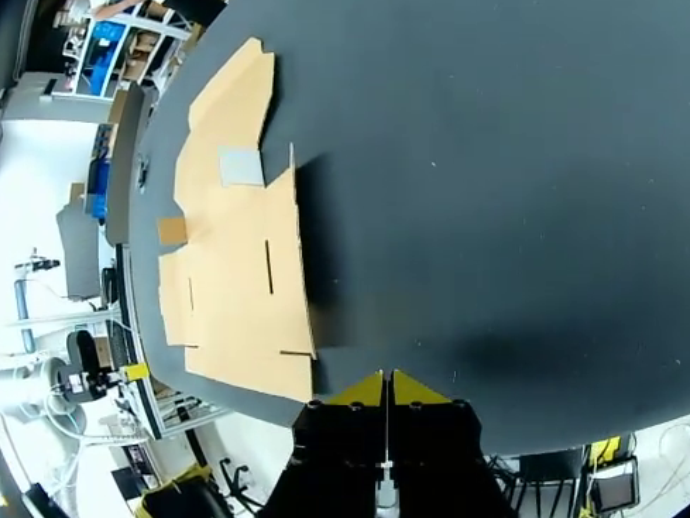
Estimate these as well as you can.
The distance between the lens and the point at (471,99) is 14 cm.
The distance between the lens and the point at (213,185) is 32 cm.
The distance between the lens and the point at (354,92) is 19 cm.
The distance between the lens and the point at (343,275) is 19 cm.
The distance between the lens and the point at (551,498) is 49 cm.
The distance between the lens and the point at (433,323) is 15 cm.
